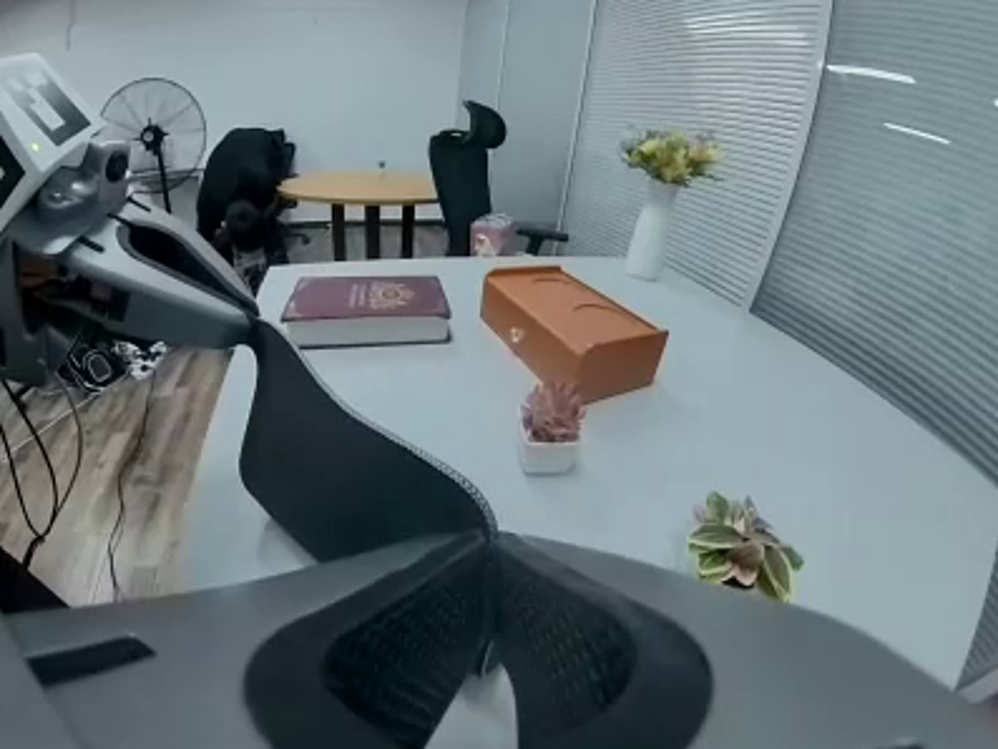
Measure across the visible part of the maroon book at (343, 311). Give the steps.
Physical size ≈ 21.8 cm
Edges: (282, 311), (448, 311)
Size in pixels = 448 − 282 = 166 px
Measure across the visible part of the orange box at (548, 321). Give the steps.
Physical size ≈ 26.2 cm
Edges: (485, 284), (649, 382)
Size in pixels = √((649 − 485)² + (382 − 284)²) = 191 px
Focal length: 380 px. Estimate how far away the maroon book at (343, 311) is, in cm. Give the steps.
Depth = focal length × physical size ÷ size in pixels = 380 × 21.8 ÷ 166 = 49.9 cm
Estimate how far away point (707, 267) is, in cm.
107.7
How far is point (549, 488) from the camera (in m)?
0.322
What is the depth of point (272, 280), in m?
0.639
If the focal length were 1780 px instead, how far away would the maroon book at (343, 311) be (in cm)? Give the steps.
Depth = focal length × physical size ÷ size in pixels = 1780 × 21.8 ÷ 166 = 233.8 cm
